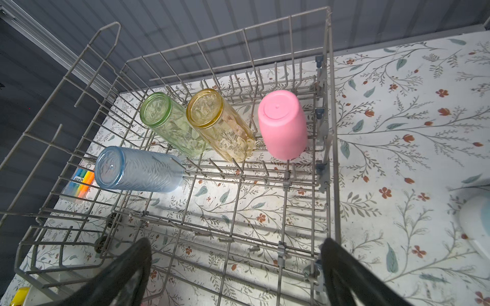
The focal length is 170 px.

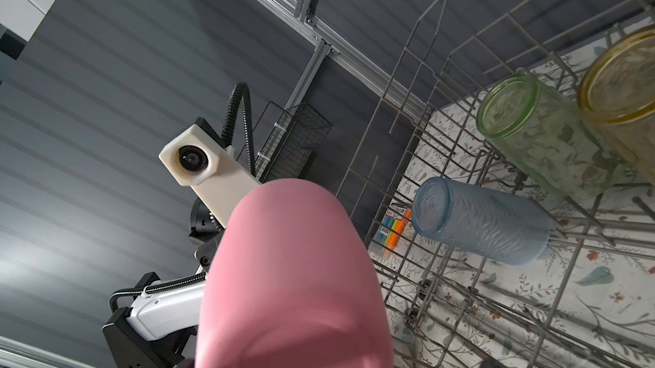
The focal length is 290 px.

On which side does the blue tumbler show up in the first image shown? left
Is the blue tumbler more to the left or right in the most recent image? right
